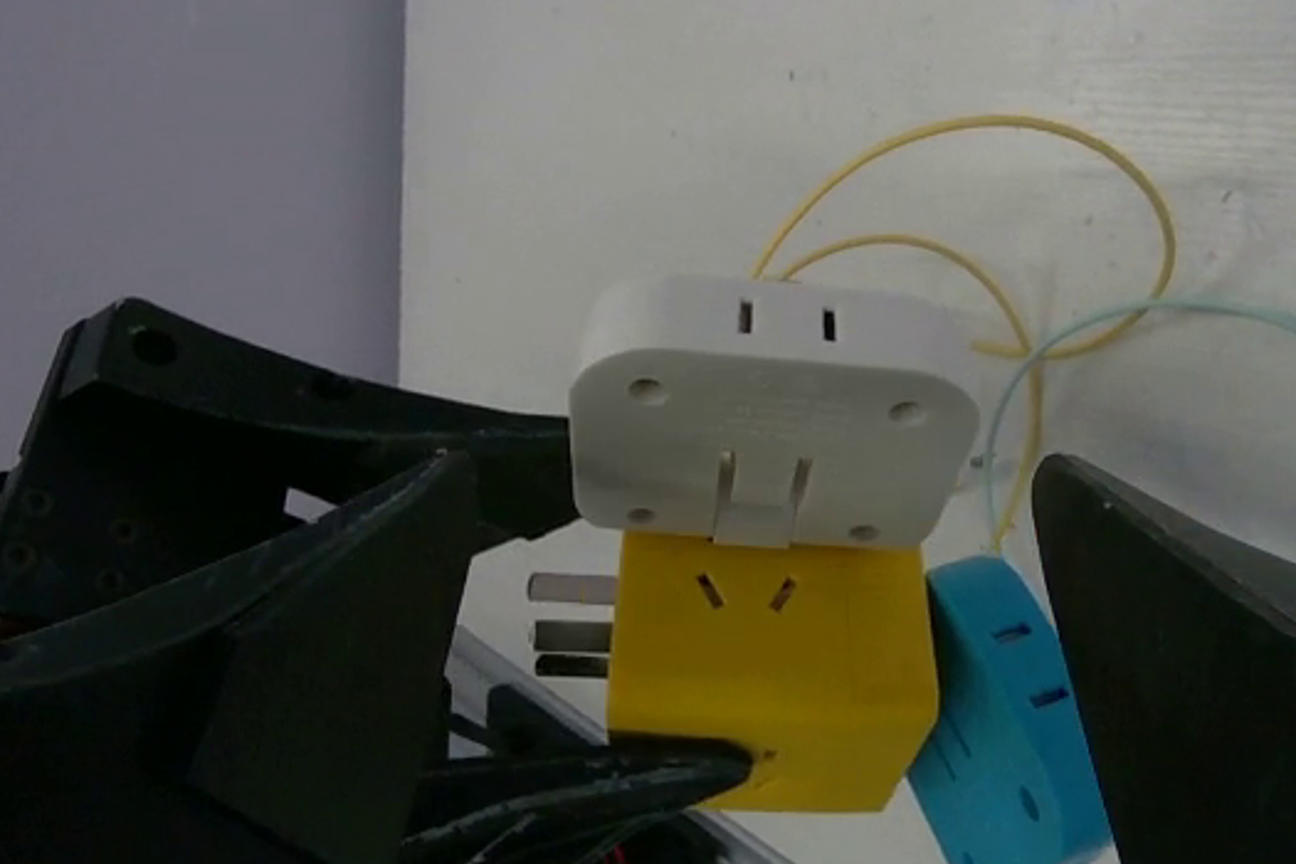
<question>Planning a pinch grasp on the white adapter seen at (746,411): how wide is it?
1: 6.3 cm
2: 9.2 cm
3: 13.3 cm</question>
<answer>1</answer>
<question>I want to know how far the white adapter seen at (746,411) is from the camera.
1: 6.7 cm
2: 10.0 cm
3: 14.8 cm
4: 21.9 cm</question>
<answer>3</answer>
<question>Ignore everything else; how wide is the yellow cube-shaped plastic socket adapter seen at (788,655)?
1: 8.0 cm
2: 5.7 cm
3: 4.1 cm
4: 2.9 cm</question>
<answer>2</answer>
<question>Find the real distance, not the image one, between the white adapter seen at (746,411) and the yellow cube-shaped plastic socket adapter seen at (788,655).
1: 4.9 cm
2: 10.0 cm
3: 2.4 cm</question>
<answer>1</answer>
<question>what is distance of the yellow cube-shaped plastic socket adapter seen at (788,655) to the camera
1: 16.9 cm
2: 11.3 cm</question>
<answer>1</answer>
